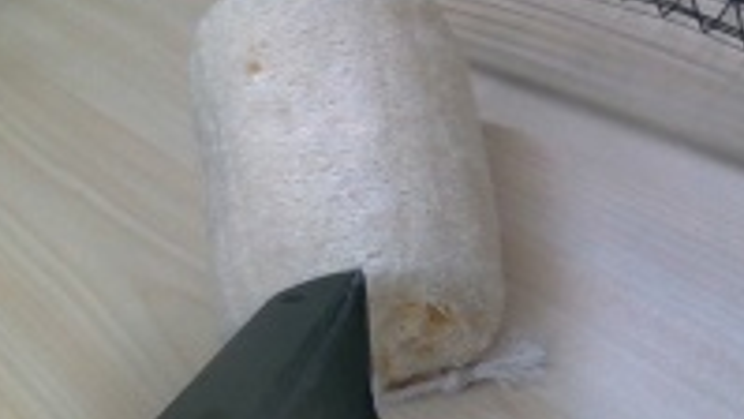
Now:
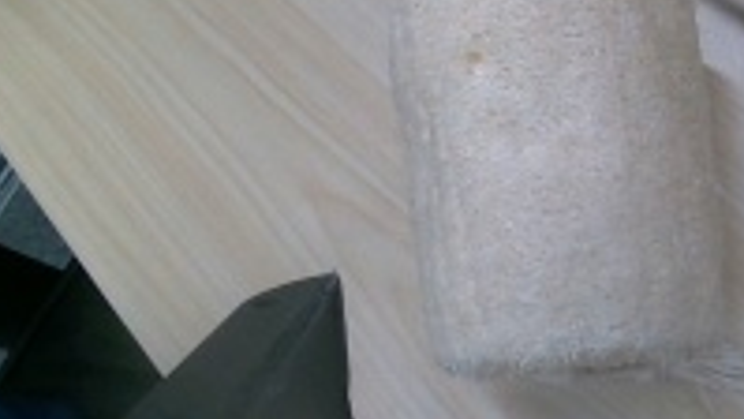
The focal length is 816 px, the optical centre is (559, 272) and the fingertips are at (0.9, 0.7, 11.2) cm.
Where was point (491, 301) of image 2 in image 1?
[263, 255]
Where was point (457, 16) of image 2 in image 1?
[238, 37]
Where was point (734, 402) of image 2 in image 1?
[536, 393]
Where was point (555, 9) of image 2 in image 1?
[321, 23]
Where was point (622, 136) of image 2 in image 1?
[380, 111]
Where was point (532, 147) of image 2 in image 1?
[302, 127]
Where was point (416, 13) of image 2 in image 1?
[205, 42]
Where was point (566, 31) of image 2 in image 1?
[331, 40]
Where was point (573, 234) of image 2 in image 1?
[333, 184]
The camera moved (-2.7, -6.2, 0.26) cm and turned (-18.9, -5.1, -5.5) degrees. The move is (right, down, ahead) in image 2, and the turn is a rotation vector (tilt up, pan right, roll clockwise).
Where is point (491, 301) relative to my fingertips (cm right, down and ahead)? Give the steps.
Same point in image 1: (263, 255)
Lens distortion: small
With the camera's turn undone = (263, 255) rotated by (18.9, 5.1, 5.5) degrees = (342, -49)
Disparity in y = -49 - 301 = -350 px
Pixels from centre = -49 - 272 = -321 px
Depth = (focal length * move down - pixels from centre * move ahead) / disparity = (816 * (-6.2) - (-321) * 0.26) / (-350) = (-5059.2 - (-83.46)) / (-350) = -4975.74 / (-350) = 14.2 cm
Right of the camera = (x - centre x) * depth / focal length = (491 - 559) * 14.2 / 816 = -1.2 cm
Down from the camera = (y - centre y) * depth / focal length = (301 - 272) * 14.2 / 816 = 0.5 cm
Offset = (right, down, depth) - fingertips = (-1.2, 0.5, 14.2) - (0.9, 0.7, 11.2) = (-2.1, -0.2, 3.0) cm
Between the fingers? no
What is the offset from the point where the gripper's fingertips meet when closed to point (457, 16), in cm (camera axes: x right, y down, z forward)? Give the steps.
Same point in image 1: (238, 37)
Lens distortion: small
With the camera's turn undone = (238, 37) rotated by (18.9, 5.1, 5.5) degrees = (313, -317)
Disparity in y = -317 - 16 = -333 px
Pixels from centre = -317 - 272 = -589 px
Depth = (focal length * move down - pixels from centre * move ahead) / disparity = (816 * (-6.2) - (-589) * 0.26) / (-333) = (-5059.2 - (-153.14)) / (-333) = -4906.06 / (-333) = 14.7 cm
Right of the camera = (x - centre x) * depth / focal length = (457 - 559) * 14.7 / 816 = -1.8 cm
Down from the camera = (y - centre y) * depth / focal length = (16 - 272) * 14.7 / 816 = -4.6 cm
Offset = (right, down, depth) - fingertips = (-1.8, -4.6, 14.7) - (0.9, 0.7, 11.2) = (-2.7, -5.3, 3.5) cm
Between the fingers? no
